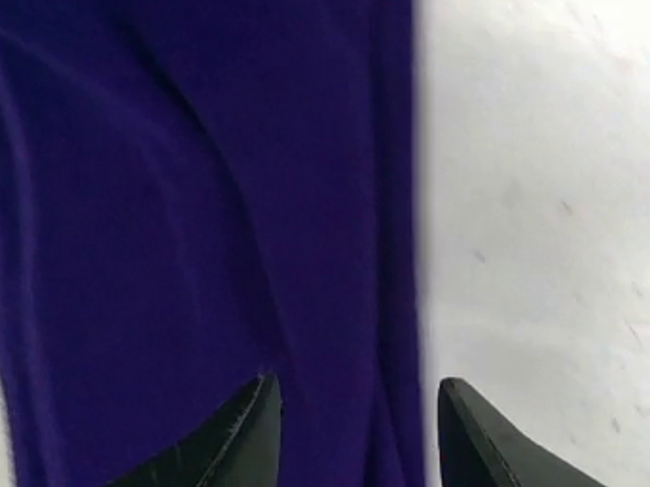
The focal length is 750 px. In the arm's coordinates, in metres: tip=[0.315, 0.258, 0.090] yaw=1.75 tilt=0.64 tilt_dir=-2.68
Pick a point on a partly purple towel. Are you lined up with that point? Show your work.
Partly purple towel: pixel (173, 19)
Going straight down, the gripper lands at: (411, 302)
Offset right in the picture ≈ -0.064 m
Offset up in the picture ≈ 0.079 m
Picture right, in the arm's axes = (cos(yaw), sin(yaw)) = (cos(1.75), sin(1.75)) = (-0.178, 0.984)
Picture up, in the arm's axes = (-sin(yaw), cos(yaw)) = (-0.984, -0.178)
Move = offset right × picture right + offset up × picture up = -0.064 × (-0.178, 0.984) + 0.079 × (-0.984, -0.178) = (-0.066, -0.077) m
New position = tip + move = (0.315, 0.258) + (-0.066, -0.077) = (0.249, 0.181) m
Length of the move = √((-0.066)² + (-0.077)²) = 0.101 m
Lined up (within 0.02 m)? 0.101 ≥ 0.02, so no
